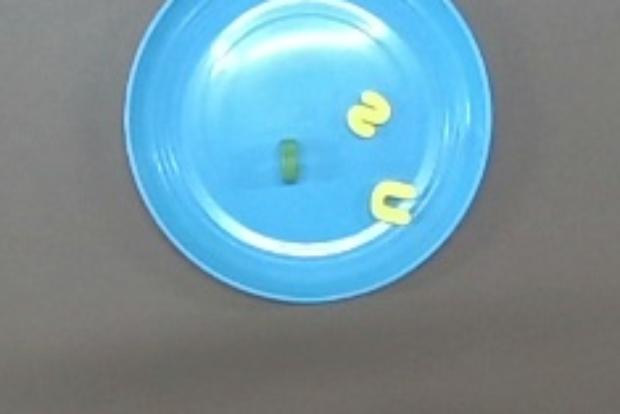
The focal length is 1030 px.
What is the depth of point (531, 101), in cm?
58.0
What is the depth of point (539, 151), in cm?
58.3
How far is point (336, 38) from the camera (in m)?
0.567
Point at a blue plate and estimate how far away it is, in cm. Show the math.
Position in the image: (307, 104)
Edge pixels: (125, 118), (489, 118)
Size in the image = 489 − 125 = 364 px
Actual size ≈ 19.7 cm
Distance = focal length × actual size ÷ size in the image = 1030 × 19.7 ÷ 364 = 55.7 cm
